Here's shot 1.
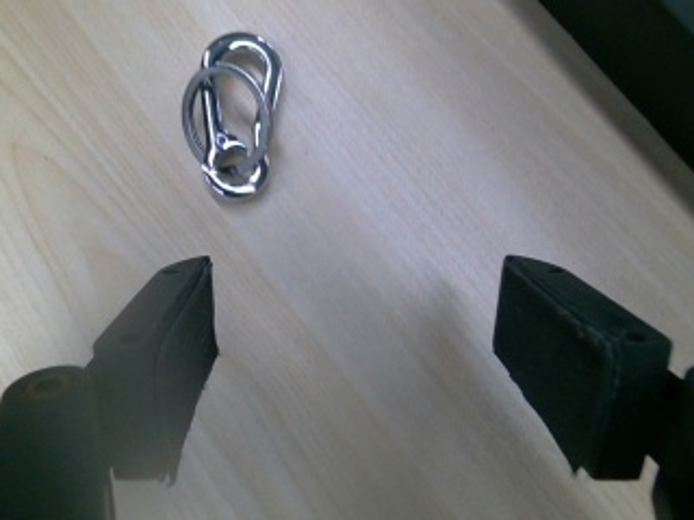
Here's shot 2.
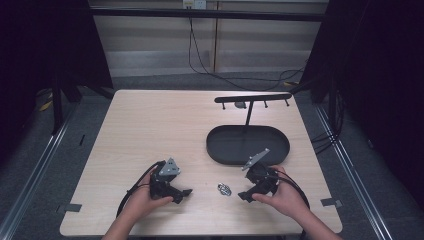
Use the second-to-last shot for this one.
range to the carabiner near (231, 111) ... 5.4 in
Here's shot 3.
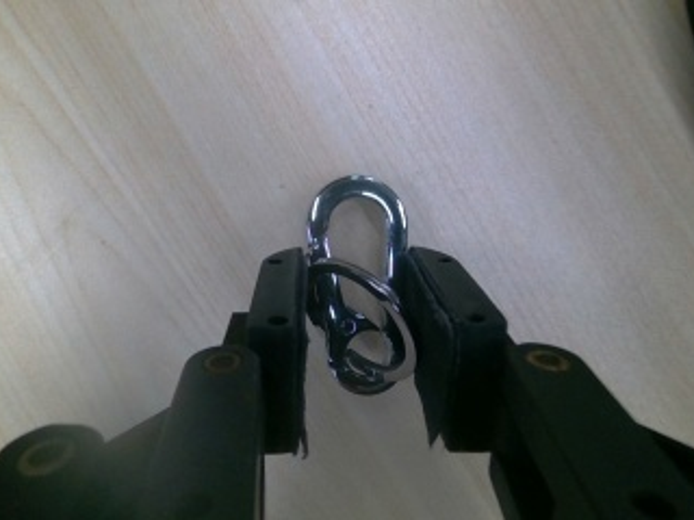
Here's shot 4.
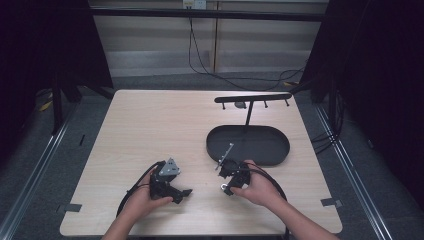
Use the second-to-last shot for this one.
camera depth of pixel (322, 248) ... 3.9 in
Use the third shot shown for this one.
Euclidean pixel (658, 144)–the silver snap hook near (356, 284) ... 3.1 in
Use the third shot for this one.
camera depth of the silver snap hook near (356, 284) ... 3.8 in
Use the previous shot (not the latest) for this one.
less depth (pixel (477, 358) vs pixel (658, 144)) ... pixel (477, 358)
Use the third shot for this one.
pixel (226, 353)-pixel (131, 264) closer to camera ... pixel (226, 353)
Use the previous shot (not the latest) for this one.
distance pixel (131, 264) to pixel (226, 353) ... 2.4 in
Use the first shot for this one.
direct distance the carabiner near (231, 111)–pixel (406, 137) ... 2.1 in
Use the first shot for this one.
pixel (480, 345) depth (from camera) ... 5.1 in
